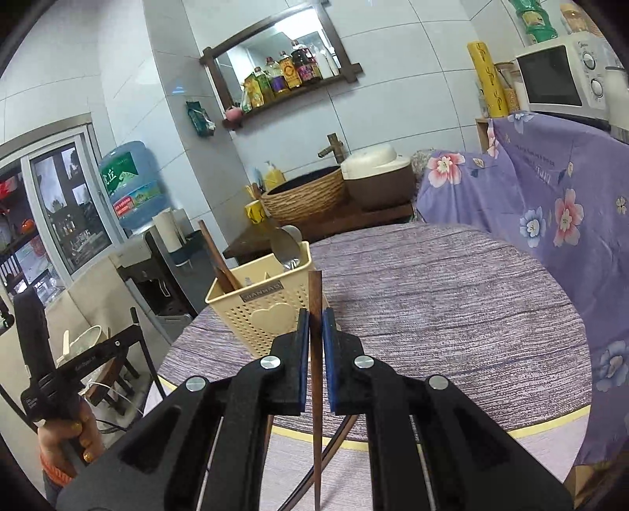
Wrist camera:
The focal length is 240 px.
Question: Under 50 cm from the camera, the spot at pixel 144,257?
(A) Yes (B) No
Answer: (B) No

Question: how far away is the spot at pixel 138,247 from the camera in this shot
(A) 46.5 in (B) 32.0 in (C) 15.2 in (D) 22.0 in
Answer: (B) 32.0 in

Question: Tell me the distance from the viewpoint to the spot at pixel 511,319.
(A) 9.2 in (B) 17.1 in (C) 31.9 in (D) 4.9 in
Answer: (A) 9.2 in

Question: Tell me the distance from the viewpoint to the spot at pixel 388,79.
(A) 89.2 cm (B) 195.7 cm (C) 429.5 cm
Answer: (A) 89.2 cm

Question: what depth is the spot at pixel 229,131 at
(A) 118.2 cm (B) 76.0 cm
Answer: (A) 118.2 cm

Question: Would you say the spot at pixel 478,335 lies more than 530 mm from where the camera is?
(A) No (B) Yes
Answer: (A) No

